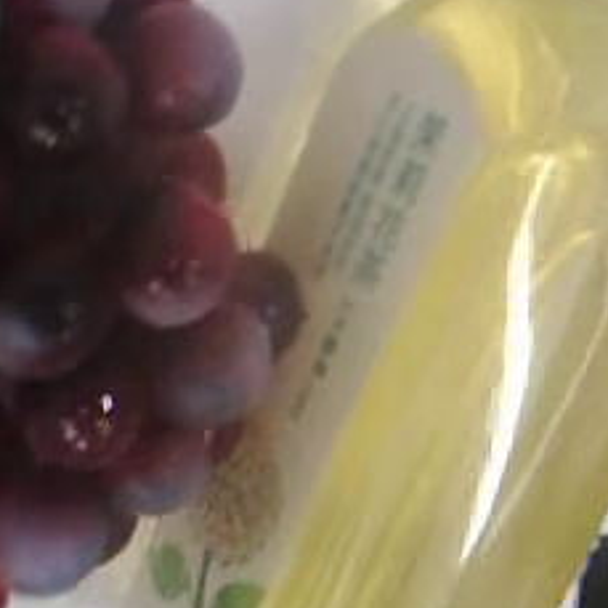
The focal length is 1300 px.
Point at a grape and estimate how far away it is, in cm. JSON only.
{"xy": [219, 365], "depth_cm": 18.3}
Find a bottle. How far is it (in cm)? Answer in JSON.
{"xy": [519, 219], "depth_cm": 18.9}
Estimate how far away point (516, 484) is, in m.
0.206
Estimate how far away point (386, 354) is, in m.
0.198
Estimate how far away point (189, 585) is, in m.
0.224
